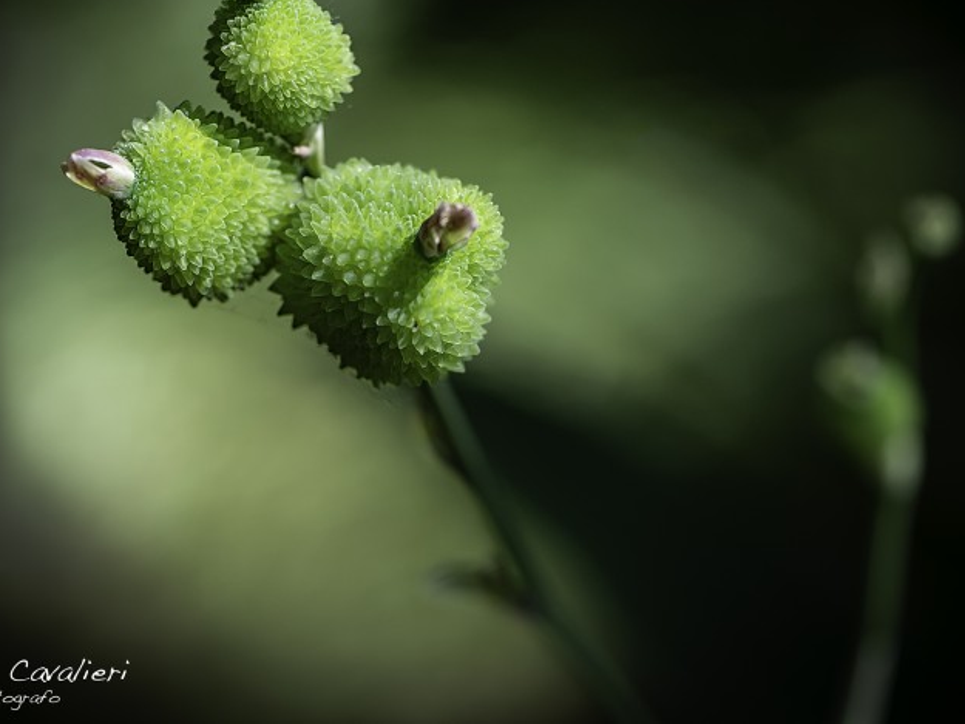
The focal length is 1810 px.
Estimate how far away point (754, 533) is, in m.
0.389
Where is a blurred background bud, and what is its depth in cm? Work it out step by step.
Position in the image: (883, 274)
Edge pixels: (883, 317), (885, 230)
Span in the image = sqrt((885 - 883)^2 + (317 - 230)^2) = 87 px
Actual span: about 1.3 cm
Depth = focal length * actual span / span in the image = 1810 * 1.3 / 87 = 27.0 cm
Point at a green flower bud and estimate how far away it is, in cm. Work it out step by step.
Position in the image: (388, 270)
Edge pixels: (304, 184), (477, 351)
Span in the image = sqrt((477 - 304)^2 + (351 - 184)^2) = 240 px
Actual span: about 2.6 cm
Depth = focal length * actual span / span in the image = 1810 * 2.6 / 240 = 19.6 cm
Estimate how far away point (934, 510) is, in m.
0.394
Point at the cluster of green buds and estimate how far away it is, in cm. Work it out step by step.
Position in the image: (294, 206)
Edge pixels: (158, 104), (470, 357)
Span in the image = sqrt((470 - 158)^2 + (357 - 104)^2) = 402 px
Actual span: about 4.4 cm
Depth = focal length * actual span / span in the image = 1810 * 4.4 / 402 = 19.8 cm
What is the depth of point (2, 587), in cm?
40.7
